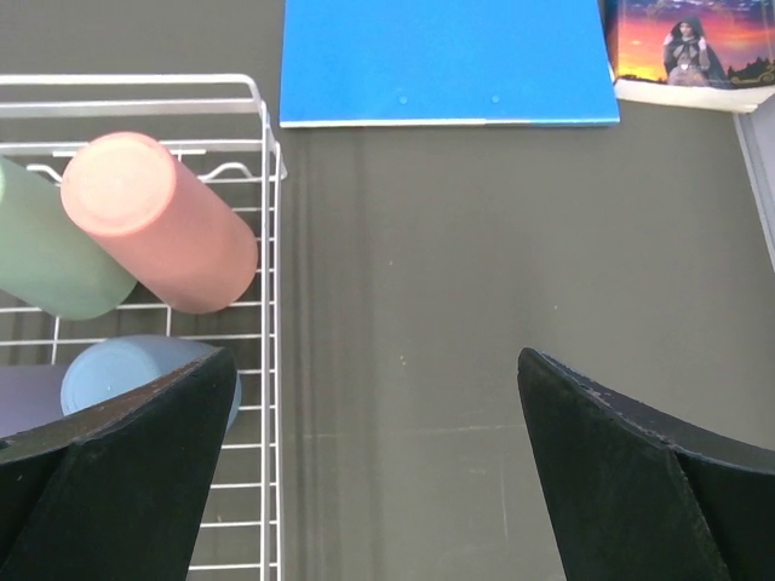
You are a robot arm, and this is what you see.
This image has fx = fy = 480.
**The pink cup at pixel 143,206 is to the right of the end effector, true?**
no

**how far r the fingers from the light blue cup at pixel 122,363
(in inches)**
6.5in

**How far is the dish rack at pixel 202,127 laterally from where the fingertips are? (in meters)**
left by 0.170m

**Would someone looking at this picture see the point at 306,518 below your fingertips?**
yes

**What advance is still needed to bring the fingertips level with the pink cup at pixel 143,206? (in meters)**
0.110m

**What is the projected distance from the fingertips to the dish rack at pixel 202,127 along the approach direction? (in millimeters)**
328mm

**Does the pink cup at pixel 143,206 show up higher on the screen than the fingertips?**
yes

